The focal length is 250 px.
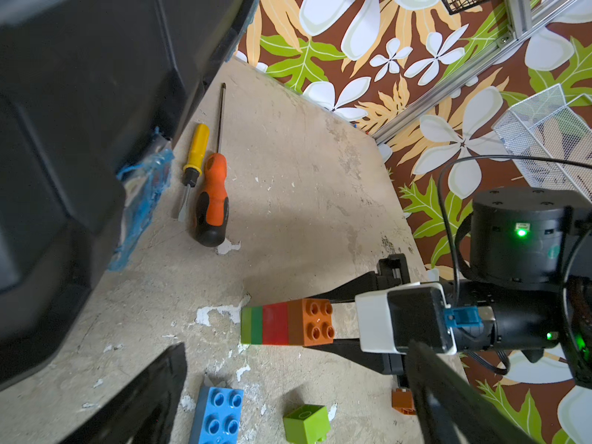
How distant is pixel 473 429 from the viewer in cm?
6.4

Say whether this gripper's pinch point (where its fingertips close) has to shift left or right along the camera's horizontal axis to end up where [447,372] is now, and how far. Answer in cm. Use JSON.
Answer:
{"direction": "right", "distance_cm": 4.6}

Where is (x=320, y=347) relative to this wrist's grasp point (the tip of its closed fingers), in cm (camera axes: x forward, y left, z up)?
(12.8, -2.0, -5.6)

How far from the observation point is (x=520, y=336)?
193 millimetres

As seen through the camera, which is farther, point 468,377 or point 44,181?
point 468,377

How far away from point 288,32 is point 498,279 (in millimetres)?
493

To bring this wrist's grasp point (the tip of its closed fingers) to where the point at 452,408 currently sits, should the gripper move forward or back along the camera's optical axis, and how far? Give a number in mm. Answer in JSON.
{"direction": "back", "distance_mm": 24}

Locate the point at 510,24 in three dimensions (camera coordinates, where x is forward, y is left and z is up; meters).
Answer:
(0.545, -0.482, 0.415)

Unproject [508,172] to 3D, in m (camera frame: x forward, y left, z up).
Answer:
(0.576, -0.501, 0.108)

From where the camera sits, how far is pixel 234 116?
14.72 inches

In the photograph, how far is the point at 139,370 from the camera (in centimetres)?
19.3

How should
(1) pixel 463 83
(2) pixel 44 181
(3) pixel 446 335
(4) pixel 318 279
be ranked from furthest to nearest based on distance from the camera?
1. (1) pixel 463 83
2. (4) pixel 318 279
3. (3) pixel 446 335
4. (2) pixel 44 181

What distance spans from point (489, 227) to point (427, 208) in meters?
0.580

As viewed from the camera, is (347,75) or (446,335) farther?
(347,75)

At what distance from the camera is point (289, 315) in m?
0.206

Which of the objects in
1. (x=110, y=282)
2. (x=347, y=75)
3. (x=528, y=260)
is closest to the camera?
(x=528, y=260)

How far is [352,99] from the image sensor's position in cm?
65.3

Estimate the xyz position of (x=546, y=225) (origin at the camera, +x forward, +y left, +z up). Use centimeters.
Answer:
(16.0, -16.4, -0.2)

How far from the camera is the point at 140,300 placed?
210mm

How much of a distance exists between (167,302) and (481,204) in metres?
0.269

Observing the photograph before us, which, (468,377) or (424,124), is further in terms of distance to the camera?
(424,124)

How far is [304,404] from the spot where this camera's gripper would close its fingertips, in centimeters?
21.8

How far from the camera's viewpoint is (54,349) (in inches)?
3.58

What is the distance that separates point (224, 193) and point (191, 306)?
0.363 feet

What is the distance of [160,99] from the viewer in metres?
0.104

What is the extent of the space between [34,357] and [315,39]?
22.28 inches

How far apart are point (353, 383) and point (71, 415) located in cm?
28.9
